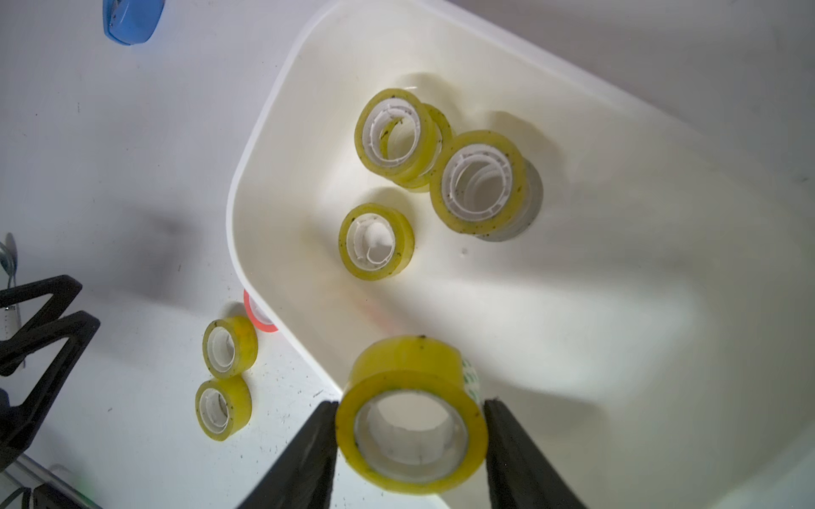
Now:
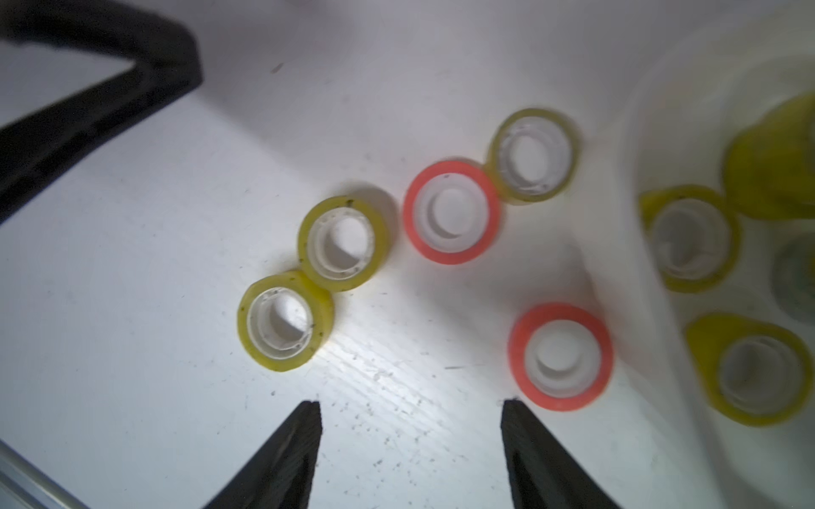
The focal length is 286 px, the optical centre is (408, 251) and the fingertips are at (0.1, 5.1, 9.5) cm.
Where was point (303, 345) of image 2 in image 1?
[228, 419]
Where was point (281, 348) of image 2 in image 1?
[223, 425]
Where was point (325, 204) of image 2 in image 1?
[206, 331]
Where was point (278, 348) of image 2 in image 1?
[221, 425]
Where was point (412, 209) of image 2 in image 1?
[249, 309]
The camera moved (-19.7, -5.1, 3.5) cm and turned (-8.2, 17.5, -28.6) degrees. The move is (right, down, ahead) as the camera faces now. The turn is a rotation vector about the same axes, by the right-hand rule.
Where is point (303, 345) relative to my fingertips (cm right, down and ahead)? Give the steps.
In image 1: (228, 419)
Lens distortion: small
Corrected for the turn = (228, 419) rotated by (8.2, -17.5, 28.6) degrees = (16, 258)
Parallax in x = 16 - 303 = -287 px
Pixels from centre = 16 - 408 = -392 px
Depth = (focal length · move right - pixels from centre · move ahead) / parallax = (286 · (-19.7) - (-392) · 3.5) / (-287) = (-5634.2 - (-1372)) / (-287) = -4262.2 / (-287) = 14.9 cm
Right of the camera ≈ -5.4 cm
Down from the camera ≈ 4.6 cm
From the fingertips = (right, down, depth) - fingertips = (-5.4, 4.6, 14.9) - (0.1, 5.1, 9.5) = (-5.5, -0.5, 5.4) cm
Between the fingers? no
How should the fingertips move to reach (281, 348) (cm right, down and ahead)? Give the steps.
In image 1: (223, 425)
Lens distortion: small
Corrected for the turn = (223, 425) rotated by (8.2, -17.5, 28.6) degrees = (5, 262)
Parallax in x = 5 - 281 = -276 px
Pixels from centre = 5 - 408 = -403 px
Depth = (focal length · move right - pixels from centre · move ahead) / parallax = (286 · (-19.7) - (-403) · 3.5) / (-276) = (-5634.2 - (-1410.5)) / (-276) = -4223.7 / (-276) = 15.3 cm
Right of the camera ≈ -6.8 cm
Down from the camera ≈ 4.9 cm
From the fingertips = (right, down, depth) - fingertips = (-6.8, 4.9, 15.3) - (0.1, 5.1, 9.5) = (-6.9, -0.2, 5.8) cm
Between the fingers? no
